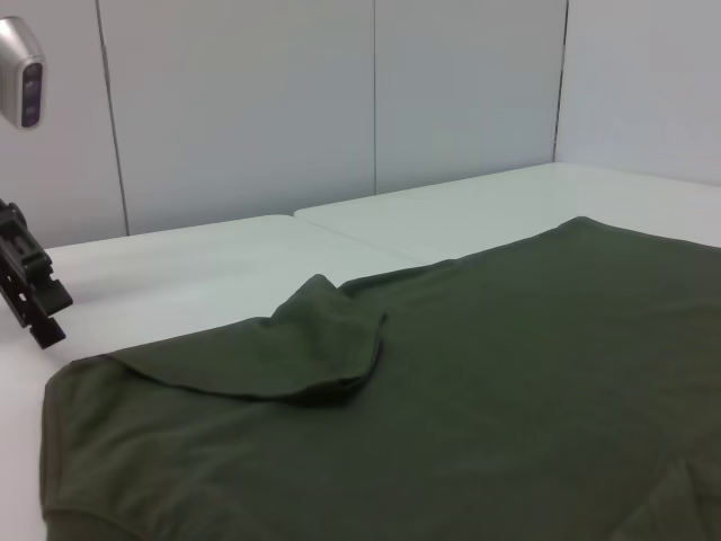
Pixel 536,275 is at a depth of 68.7 centimetres.
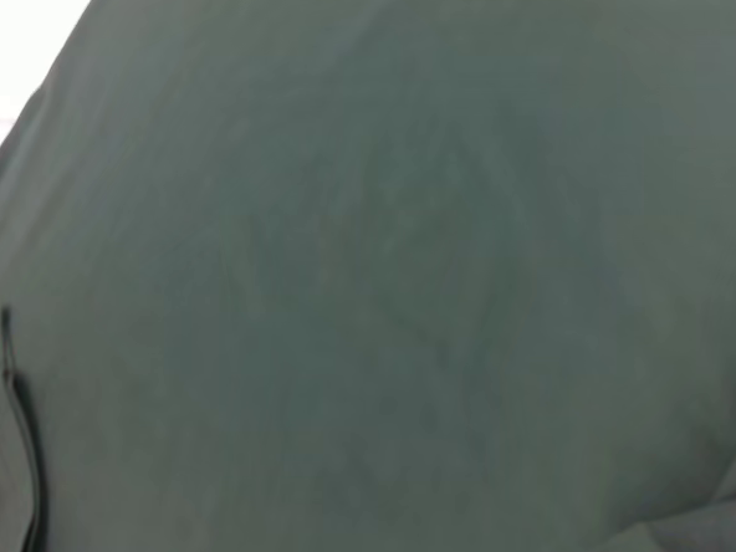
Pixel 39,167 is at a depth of 47.9 centimetres.
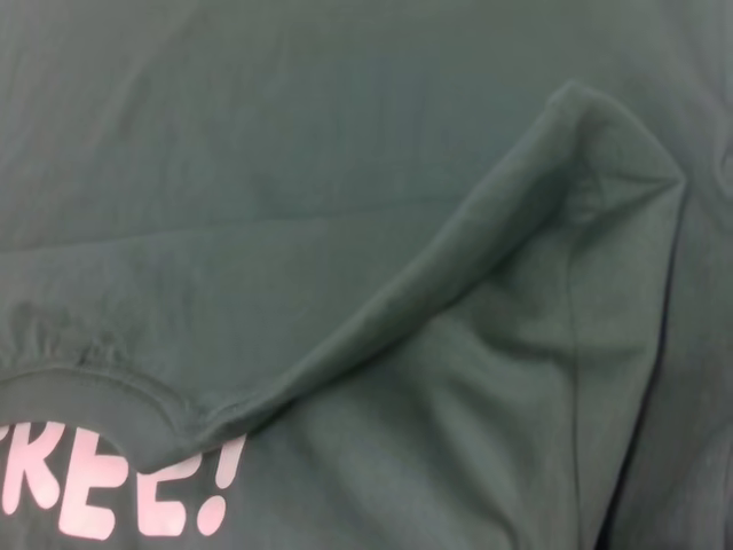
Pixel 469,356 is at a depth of 23.3 centimetres.
